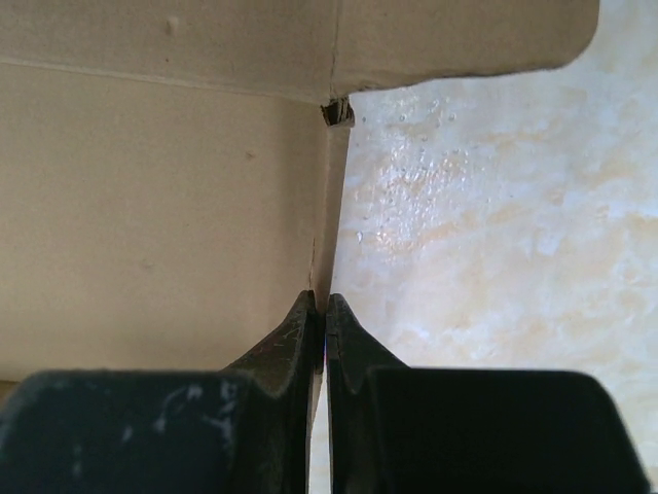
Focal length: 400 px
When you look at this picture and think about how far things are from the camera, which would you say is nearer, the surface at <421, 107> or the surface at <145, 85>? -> The surface at <145, 85>.
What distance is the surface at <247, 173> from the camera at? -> Approx. 6.6 inches.
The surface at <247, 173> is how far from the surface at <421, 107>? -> Approx. 3.3 inches.
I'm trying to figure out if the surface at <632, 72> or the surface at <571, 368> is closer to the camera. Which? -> The surface at <632, 72>.
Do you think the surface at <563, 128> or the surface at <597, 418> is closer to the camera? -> The surface at <597, 418>.
